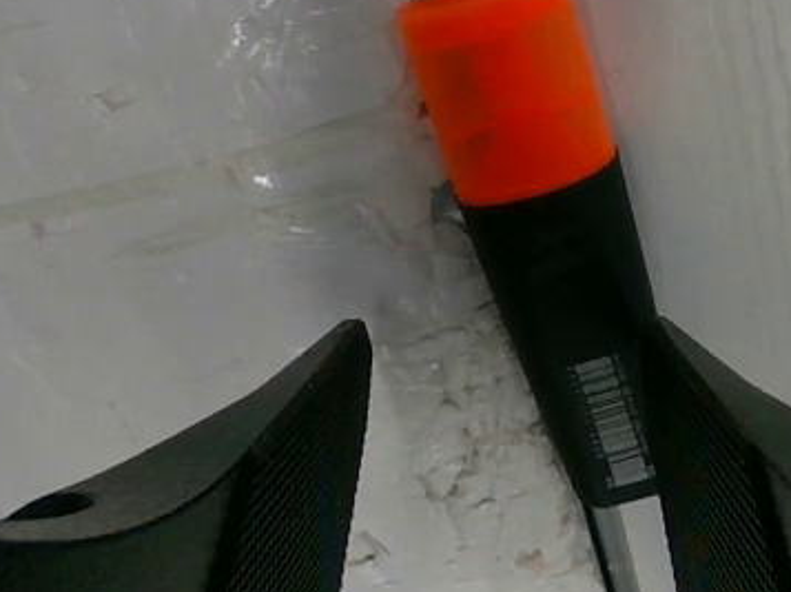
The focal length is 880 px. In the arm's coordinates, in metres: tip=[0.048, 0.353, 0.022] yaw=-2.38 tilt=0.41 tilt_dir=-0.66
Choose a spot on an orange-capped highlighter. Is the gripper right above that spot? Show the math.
Orange-capped highlighter: pixel (499, 52)
Going straight down, the gripper lands at: (505, 316)
Offset right in the picture ≈ 0.000 m
Offset up in the picture ≈ 0.048 m
Picture right, in the arm's axes = (cos(yaw), sin(yaw)) = (cos(-2.38), sin(-2.38)) = (-0.724, -0.690)
Picture up, in the arm's axes = (-sin(yaw), cos(yaw)) = (0.690, -0.724)
Move = offset right × picture right + offset up × picture up = 0.000 × (-0.724, -0.690) + 0.048 × (0.690, -0.724) = (0.033, -0.035) m
Target = tip + move = (0.048, 0.353) + (0.033, -0.035) = (0.081, 0.318) m
Distance to move = √(0.033² + (-0.035)²) = 0.048 m
Lined up (within 0.02 m)? 0.048 ≥ 0.02, so no
